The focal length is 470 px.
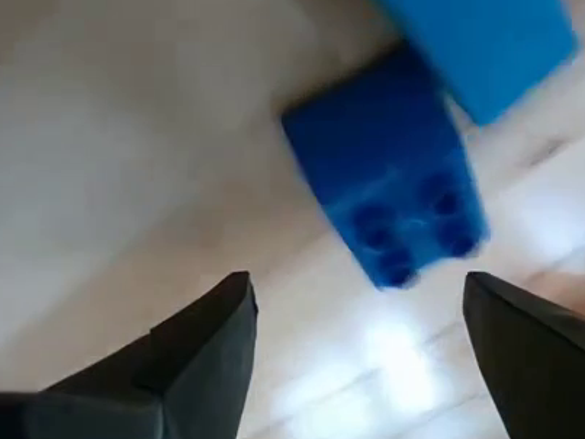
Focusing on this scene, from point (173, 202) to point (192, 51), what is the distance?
37mm

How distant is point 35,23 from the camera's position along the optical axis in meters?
0.082

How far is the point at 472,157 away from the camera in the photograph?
122 millimetres

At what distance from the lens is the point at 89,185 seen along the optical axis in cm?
10.5

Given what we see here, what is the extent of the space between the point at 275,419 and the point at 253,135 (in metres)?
0.136

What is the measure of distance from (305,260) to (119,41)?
0.245 feet

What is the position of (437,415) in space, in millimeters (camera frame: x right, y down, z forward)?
(72, 97, 231)

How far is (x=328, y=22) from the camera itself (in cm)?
9.1

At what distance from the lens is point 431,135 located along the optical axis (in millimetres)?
93

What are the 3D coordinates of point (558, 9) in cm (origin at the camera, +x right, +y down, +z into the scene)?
(4.8, -3.8, 8.2)

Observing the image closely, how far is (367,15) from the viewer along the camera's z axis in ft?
0.300

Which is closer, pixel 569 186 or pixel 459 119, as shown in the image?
pixel 459 119

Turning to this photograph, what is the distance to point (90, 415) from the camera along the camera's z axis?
50mm

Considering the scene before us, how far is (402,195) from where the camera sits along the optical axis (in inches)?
3.85

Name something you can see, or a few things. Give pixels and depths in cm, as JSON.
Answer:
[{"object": "light blue block", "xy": [462, 15], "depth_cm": 7.8}, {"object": "dark blue block", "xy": [397, 188], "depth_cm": 9.7}]

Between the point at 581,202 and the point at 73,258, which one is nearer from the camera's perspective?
the point at 73,258

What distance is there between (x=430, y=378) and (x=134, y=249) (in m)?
0.143
